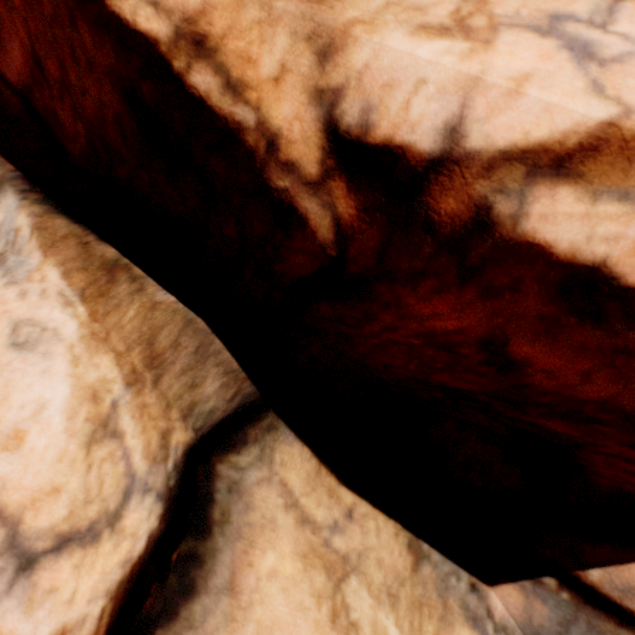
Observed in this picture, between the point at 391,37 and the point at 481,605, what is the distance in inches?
195

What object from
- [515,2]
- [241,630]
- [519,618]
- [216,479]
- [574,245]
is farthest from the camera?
[519,618]

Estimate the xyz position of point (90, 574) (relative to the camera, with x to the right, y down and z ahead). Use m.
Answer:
(-1.44, 1.62, 2.80)

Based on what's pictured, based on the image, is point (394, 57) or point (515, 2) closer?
point (394, 57)

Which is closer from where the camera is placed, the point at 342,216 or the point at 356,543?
the point at 342,216

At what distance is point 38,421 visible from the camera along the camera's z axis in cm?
300

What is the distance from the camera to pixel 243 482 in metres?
4.23

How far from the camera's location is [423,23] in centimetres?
287

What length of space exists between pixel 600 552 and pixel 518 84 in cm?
398

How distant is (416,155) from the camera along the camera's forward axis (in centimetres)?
286

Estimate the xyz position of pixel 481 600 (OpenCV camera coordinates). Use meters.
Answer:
(1.58, 2.75, 4.62)

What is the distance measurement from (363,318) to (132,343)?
2048 millimetres

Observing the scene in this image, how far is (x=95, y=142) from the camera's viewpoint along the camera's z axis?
12.2 feet

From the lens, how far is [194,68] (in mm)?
2956

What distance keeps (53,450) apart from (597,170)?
3738 mm

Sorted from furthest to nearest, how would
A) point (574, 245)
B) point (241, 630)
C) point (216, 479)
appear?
point (216, 479) → point (241, 630) → point (574, 245)

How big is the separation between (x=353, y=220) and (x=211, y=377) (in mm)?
2130

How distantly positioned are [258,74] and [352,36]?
0.66 meters

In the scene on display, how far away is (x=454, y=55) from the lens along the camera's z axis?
2.72 metres

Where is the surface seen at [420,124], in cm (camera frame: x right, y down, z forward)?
(62, -119, 281)

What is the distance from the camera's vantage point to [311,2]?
291 centimetres

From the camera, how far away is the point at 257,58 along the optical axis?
3.01m

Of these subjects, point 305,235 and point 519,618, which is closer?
point 305,235
